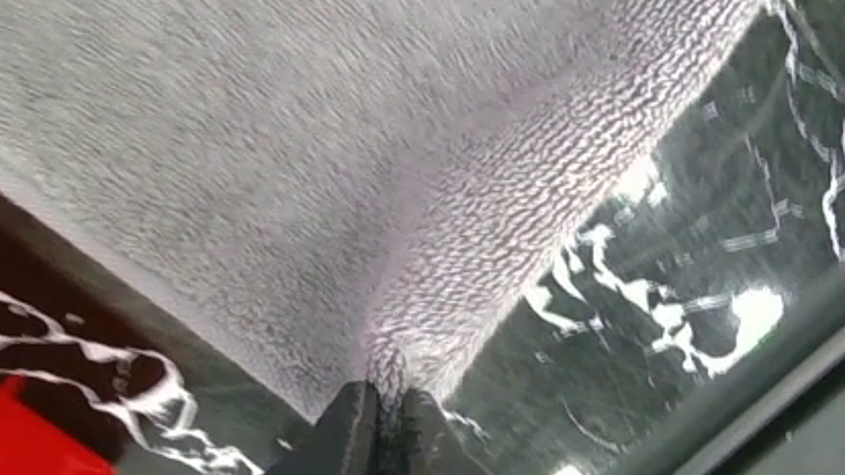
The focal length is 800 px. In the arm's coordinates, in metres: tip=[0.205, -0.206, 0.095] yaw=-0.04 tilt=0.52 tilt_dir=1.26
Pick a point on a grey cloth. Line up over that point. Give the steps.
Grey cloth: at (318, 64)
Where the gripper would land: (355, 289)
Offset right in the picture ≈ -0.008 m
Offset up in the picture ≈ 0.056 m
Picture right, in the arm's axes = (cos(yaw), sin(yaw)) = (cos(-0.04), sin(-0.04)) = (0.999, -0.040)
Picture up, in the arm's axes = (-sin(yaw), cos(yaw)) = (0.040, 0.999)
Move = offset right × picture right + offset up × picture up = -0.008 × (0.999, -0.040) + 0.056 × (0.040, 0.999) = (-0.006, 0.056) m
New position = tip + move = (0.205, -0.206) + (-0.006, 0.056) = (0.199, -0.150) m
Distance to move = √((-0.006)² + 0.056²) = 0.056 m
Lined up to begin with (within 0.02 m)? 0.056 ≥ 0.02, so no
